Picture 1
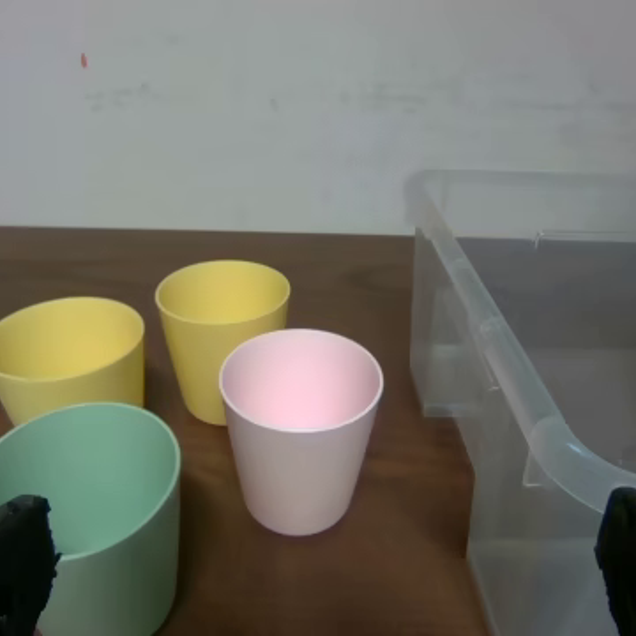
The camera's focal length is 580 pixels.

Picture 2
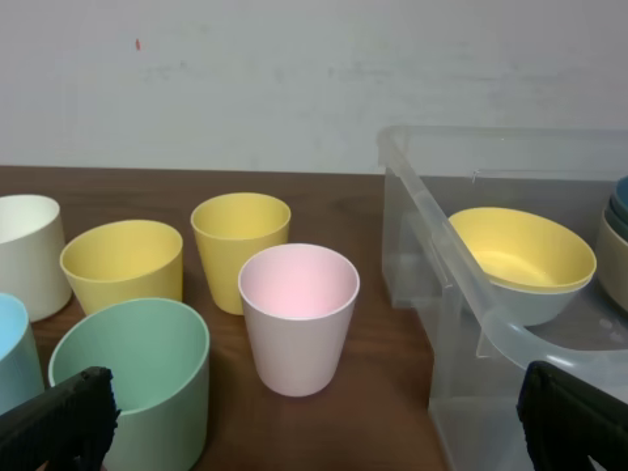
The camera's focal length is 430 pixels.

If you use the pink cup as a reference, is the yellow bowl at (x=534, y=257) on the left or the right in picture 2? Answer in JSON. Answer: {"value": "right"}
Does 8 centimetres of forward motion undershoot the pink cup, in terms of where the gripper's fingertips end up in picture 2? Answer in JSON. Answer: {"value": true}
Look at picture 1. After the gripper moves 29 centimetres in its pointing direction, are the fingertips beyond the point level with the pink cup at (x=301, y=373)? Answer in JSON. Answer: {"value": true}
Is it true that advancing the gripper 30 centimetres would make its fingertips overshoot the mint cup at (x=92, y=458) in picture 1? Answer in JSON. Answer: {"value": true}
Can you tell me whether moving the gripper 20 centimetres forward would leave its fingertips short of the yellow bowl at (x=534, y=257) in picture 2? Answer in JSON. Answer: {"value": true}
